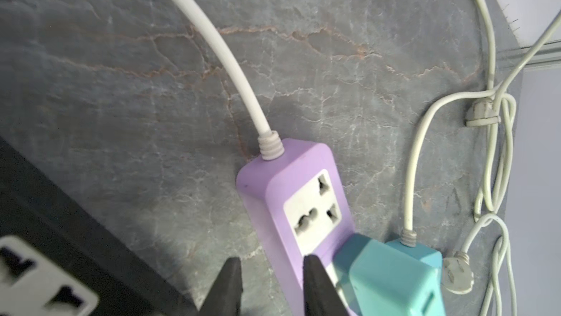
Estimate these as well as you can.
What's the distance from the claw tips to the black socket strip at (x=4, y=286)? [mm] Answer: about 79 millimeters
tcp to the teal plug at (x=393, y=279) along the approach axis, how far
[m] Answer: about 0.011 meters
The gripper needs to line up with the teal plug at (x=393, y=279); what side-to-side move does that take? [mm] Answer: 60 millimeters right
